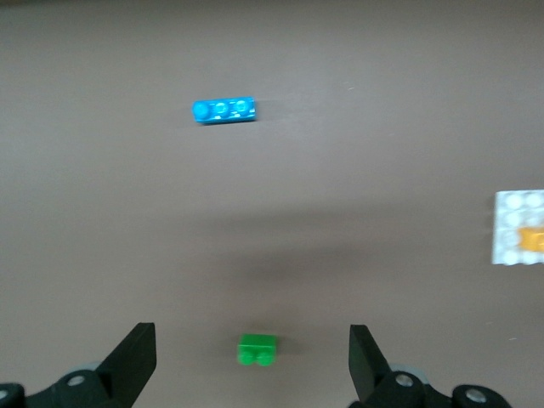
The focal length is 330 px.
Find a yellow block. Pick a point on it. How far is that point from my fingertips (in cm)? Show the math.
Where the fingertips would meet: at (253, 332), depth ≈ 16.4 cm
Yellow block: at (531, 235), depth ≈ 53.4 cm
Ahead = object depth - fingertip depth = 53.4 - 16.4 = 37.0 cm
Right of the fingertips ≈ 43.1 cm
Down from the fingertips ≈ -1.6 cm
Distance = sqrt(ahead^2 + right^2 + down^2) = sqrt(37.0^2 + 43.1^2 + (-1.6)^2) = 56.8 cm
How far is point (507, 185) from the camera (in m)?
0.551
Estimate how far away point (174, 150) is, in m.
0.571
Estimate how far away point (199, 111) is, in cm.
51.0
